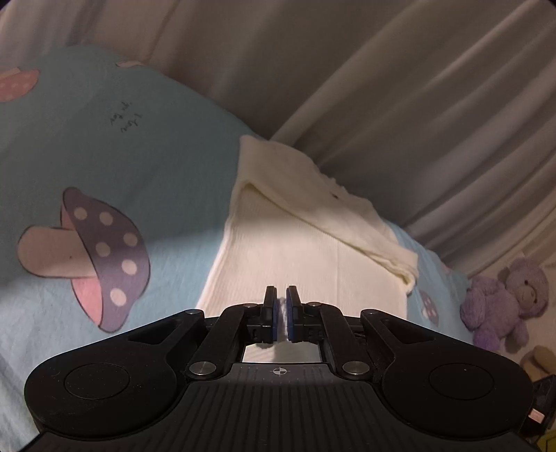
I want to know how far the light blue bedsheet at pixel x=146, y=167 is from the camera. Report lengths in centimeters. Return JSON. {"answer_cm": 30.1}
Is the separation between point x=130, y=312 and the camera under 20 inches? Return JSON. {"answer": true}
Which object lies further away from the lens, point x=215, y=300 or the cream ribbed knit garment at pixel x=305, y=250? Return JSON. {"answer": "cream ribbed knit garment at pixel x=305, y=250"}
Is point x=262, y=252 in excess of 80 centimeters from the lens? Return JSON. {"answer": false}
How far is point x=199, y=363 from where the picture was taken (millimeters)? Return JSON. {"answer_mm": 61}
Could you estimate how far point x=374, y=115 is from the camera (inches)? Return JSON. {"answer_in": 20.4}
